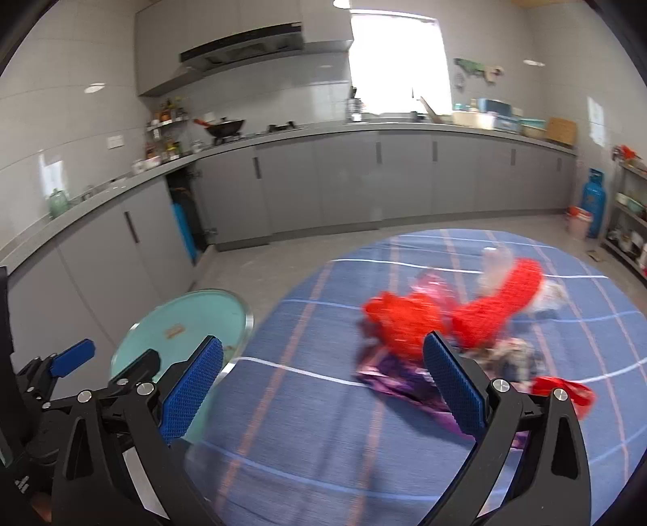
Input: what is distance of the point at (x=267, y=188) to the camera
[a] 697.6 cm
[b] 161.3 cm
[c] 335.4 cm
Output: b
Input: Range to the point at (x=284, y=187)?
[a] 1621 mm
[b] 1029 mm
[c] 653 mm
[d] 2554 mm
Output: a
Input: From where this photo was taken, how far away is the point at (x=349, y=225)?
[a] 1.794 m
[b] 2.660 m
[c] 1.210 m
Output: a
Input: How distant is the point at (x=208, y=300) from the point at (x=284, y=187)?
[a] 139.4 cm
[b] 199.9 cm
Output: a
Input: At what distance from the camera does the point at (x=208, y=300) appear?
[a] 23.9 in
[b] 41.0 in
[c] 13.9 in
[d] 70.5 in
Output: c
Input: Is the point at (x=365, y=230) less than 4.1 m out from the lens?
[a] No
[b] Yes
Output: b
